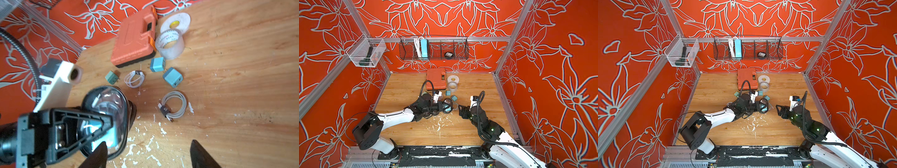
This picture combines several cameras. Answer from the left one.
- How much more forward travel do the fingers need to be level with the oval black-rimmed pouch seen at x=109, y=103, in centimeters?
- Looks like 9.2 cm.
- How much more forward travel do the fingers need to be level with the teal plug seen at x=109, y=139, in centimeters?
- Looks like 5.3 cm.
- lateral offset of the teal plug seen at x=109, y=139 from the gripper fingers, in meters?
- I'd say 0.060 m left.
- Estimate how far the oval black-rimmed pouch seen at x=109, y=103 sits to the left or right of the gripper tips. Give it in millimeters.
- I'd say 68 mm left.
